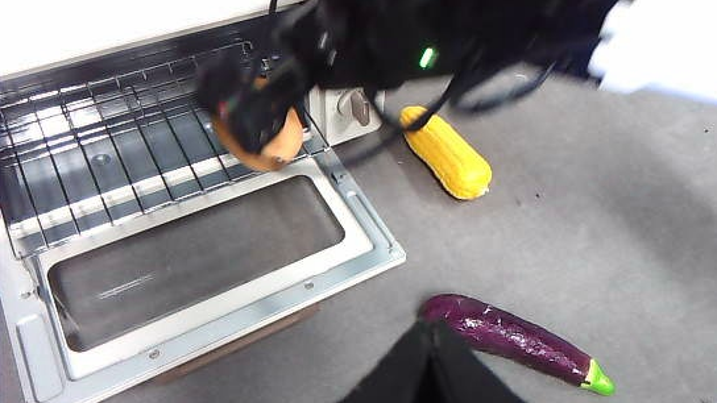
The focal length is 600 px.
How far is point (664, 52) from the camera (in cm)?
30.8
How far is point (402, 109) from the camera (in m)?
0.670
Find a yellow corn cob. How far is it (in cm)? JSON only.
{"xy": [461, 170], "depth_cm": 58.0}
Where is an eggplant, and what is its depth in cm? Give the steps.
Location: (490, 329)
Opposite edges: (424, 303), (608, 377)
Span in the image = √((608 - 424)² + (377 - 303)²) = 198 px
Physical span ≈ 16.5 cm
Distance = focal length · physical span / span in the image = 600 · 16.5 / 198 = 50.0 cm
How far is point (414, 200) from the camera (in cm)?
60.2
